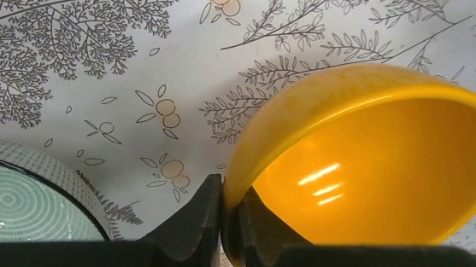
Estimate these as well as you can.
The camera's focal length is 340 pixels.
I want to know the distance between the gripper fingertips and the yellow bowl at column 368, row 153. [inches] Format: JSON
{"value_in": 2.9}
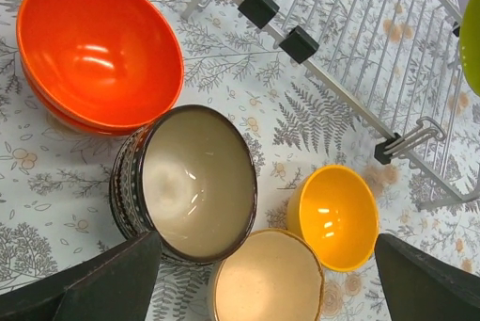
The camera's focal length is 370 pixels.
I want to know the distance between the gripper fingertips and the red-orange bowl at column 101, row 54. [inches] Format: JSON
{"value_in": 8.8}
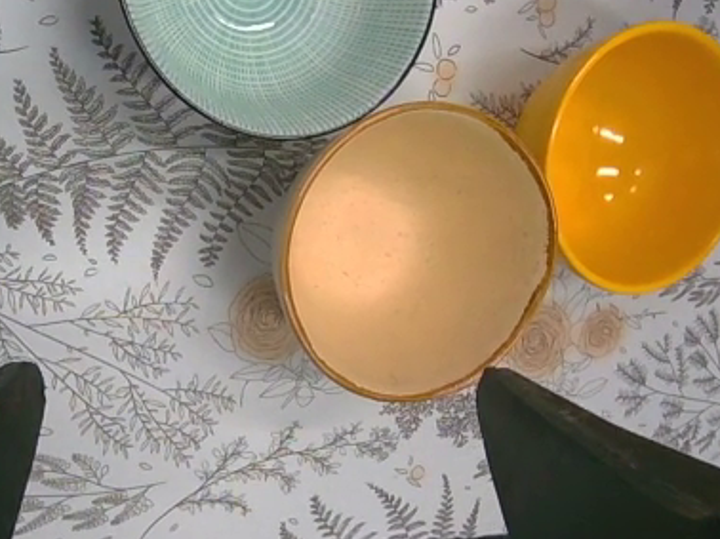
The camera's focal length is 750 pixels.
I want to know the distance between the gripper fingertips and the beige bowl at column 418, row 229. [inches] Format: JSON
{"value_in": 7.7}
